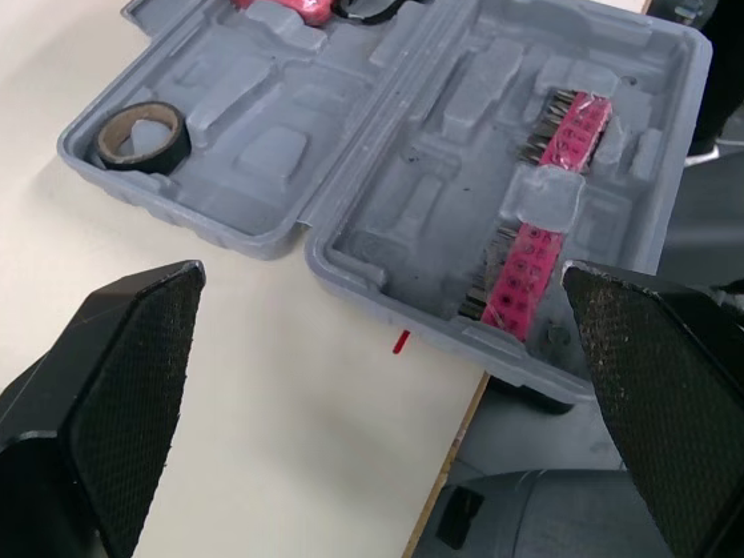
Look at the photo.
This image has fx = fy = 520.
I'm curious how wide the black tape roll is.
4.3 cm.

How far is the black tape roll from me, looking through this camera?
23.5 cm.

